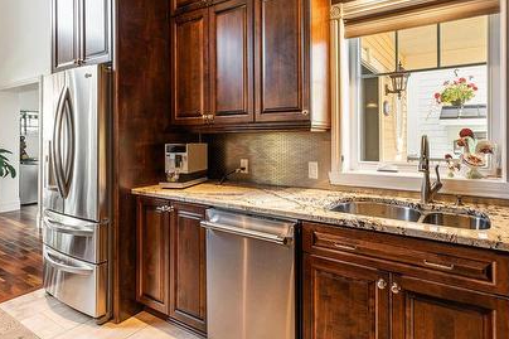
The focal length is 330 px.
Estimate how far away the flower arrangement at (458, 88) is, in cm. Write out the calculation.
Opposite edges: (469, 76), (442, 105)
Real size: about 24.5 cm
Apparent size = sqrt((469 - 442)^2 + (105 - 76)^2) = 40 px
Depth = focal length * real size / apparent size = 330 * 24.5 / 40 = 202.1 cm
